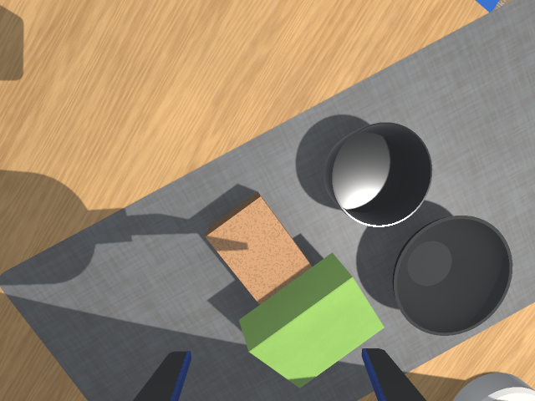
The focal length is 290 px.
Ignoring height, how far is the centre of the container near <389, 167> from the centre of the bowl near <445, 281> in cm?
10
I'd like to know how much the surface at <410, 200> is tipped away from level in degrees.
85
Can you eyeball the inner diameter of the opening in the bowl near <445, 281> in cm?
9
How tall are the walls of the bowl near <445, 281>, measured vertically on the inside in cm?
3
